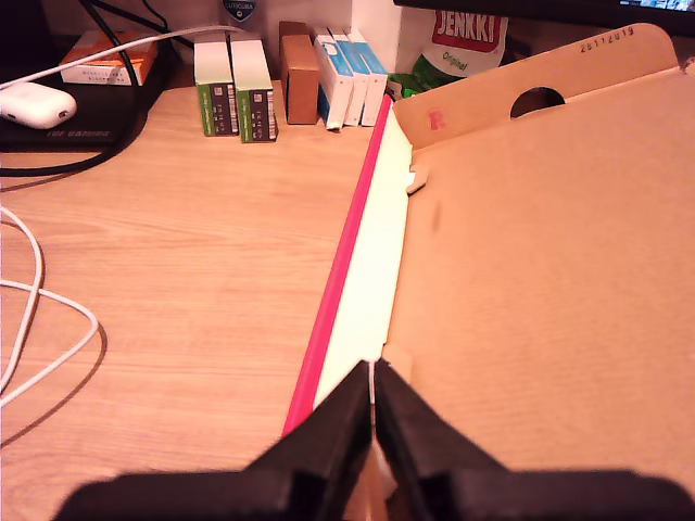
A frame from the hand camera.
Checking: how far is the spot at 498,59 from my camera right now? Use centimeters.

53 centimeters.

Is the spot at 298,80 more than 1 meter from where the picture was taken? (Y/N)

N.

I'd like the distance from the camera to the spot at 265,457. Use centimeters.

The depth is 8 centimeters.

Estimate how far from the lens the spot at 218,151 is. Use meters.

The spot at 218,151 sits about 0.44 meters away.

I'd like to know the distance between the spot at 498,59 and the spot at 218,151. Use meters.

I'd say 0.31 meters.

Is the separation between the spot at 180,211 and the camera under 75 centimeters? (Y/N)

Y.

